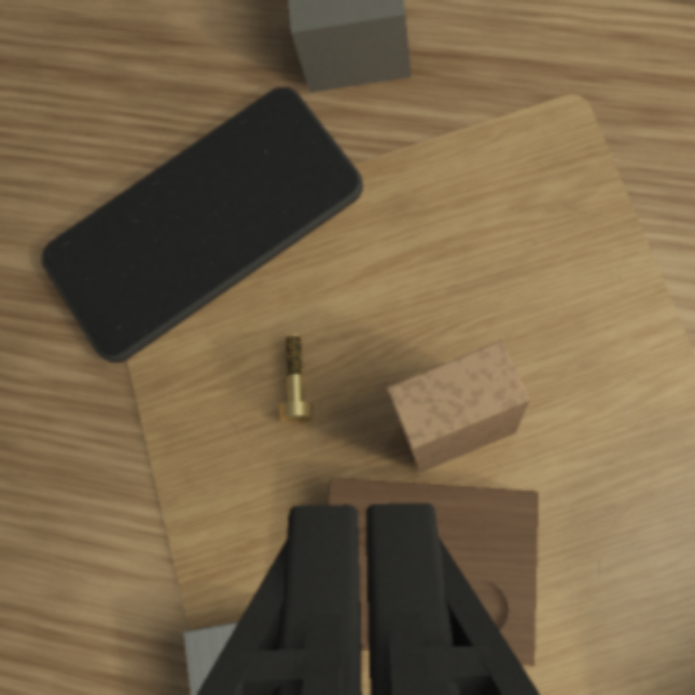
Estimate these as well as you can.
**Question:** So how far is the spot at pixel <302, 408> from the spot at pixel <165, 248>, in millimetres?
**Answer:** around 108 mm

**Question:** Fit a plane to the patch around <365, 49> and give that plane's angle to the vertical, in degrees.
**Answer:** around 0 degrees

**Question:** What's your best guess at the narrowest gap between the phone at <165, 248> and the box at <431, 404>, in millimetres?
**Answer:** around 101 mm

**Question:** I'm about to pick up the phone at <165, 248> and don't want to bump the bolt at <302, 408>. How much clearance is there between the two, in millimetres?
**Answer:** around 39 mm

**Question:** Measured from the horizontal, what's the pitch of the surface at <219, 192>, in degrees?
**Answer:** around 0 degrees

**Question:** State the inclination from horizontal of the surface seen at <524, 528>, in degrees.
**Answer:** around 0 degrees

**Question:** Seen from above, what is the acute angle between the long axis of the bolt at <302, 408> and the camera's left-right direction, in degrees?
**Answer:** around 87 degrees

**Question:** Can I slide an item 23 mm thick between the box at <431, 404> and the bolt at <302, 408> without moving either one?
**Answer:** yes

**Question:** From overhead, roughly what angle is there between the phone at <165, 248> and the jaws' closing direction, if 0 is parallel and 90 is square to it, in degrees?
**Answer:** around 33 degrees

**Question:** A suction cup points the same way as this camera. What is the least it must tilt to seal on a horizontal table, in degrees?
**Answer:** around 16 degrees

